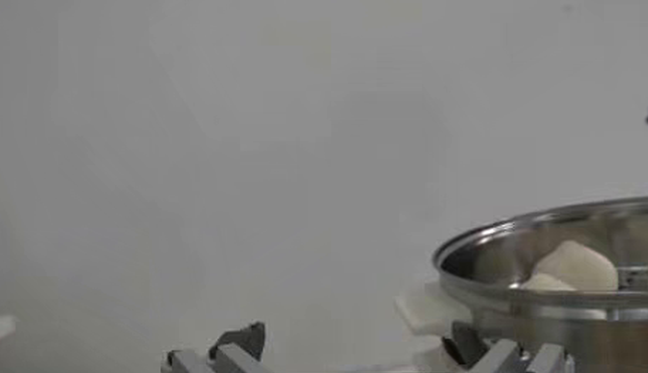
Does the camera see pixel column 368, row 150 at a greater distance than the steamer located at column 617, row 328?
yep
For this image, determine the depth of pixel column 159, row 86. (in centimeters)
Depth: 65.6 cm.
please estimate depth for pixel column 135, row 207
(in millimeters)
667 mm.
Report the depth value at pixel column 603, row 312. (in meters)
It's roughly 0.249 m from the lens.
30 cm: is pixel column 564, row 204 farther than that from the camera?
yep
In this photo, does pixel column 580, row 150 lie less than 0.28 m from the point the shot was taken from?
nope
